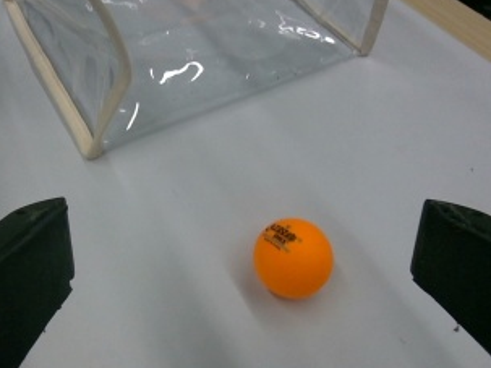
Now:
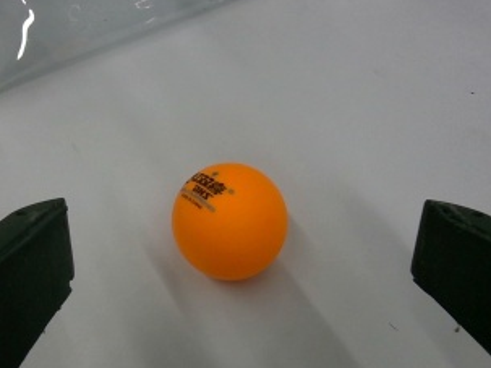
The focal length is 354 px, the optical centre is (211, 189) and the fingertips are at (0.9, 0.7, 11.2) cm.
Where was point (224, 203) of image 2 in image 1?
[295, 247]
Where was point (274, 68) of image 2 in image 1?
[319, 140]
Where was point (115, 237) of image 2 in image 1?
[207, 263]
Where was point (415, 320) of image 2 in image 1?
[420, 337]
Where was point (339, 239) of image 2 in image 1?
[367, 277]
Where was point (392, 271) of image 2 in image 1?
[405, 302]
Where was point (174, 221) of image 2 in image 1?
[256, 256]
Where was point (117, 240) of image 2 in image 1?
[208, 265]
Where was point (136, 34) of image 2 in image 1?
[216, 106]
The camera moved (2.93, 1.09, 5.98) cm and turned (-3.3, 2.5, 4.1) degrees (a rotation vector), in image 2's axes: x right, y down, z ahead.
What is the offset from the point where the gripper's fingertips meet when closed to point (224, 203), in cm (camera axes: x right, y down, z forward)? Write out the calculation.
Match in image 1: (295, 247)
Lens distortion: small
Corrected for the turn = (295, 247) rotated by (3.3, -2.5, -4.1) degrees = (281, 220)
Parallax in x = 281 - 224 = 57 px
Pixels from centre = 281 - 211 = 70 px
Depth = (focal length × move right - pixels from centre × move ahead) / parallax = (354 × 2.93 - 70 × 5.98) / 57 = (1037.22 - 418.6) / 57 = 618.62 / 57 = 10.9 cm
Right of the camera = (x - centre x) × depth / focal length = (224 - 211) × 10.9 / 354 = 0.4 cm
Down from the camera = (y - centre y) × depth / focal length = (203 - 189) × 10.9 / 354 = 0.4 cm
Offset = (right, down, depth) - fingertips = (0.4, 0.4, 10.9) - (0.9, 0.7, 11.2) = (-0.5, -0.3, -0.3) cm
Between the fingers? yes
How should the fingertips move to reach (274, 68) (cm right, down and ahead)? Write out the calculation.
Match in image 1: (319, 140)
Lens distortion: small
Corrected for the turn = (319, 140) rotated by (3.3, -2.5, -4.1) degrees = (299, 113)
Parallax in y = 113 - 68 = 45 px
Pixels from centre = 113 - 189 = -76 px
Depth = (focal length × move down - pixels from centre × move ahead) / parallax = (354 × 1.09 - (-76) × 5.98) / 45 = (385.86 - (-454.48)) / 45 = 840.34 / 45 = 18.7 cm
Right of the camera = (x - centre x) × depth / focal length = (274 - 211) × 18.7 / 354 = 3.3 cm
Down from the camera = (y - centre y) × depth / focal length = (68 - 189) × 18.7 / 354 = -6.4 cm
Offset = (right, down, depth) - fingertips = (3.3, -6.4, 18.7) - (0.9, 0.7, 11.2) = (2.4, -7.1, 7.5) cm
Between the fingers? no
